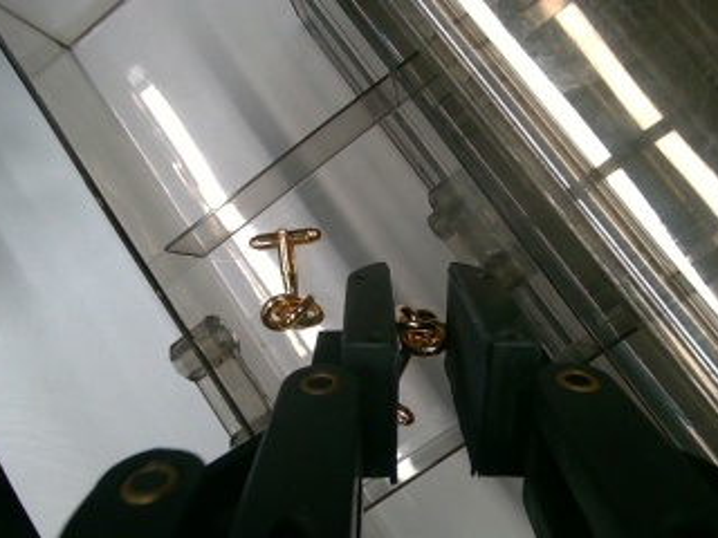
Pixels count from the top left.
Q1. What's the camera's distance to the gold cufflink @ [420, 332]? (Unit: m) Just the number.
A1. 0.093

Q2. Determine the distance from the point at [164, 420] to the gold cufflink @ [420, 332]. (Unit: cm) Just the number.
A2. 14.9

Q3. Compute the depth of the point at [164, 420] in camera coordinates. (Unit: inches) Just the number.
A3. 7.9

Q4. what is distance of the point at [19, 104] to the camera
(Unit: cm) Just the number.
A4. 22.0

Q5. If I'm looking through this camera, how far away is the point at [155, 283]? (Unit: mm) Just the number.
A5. 99

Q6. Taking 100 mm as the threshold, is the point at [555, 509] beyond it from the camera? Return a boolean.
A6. False

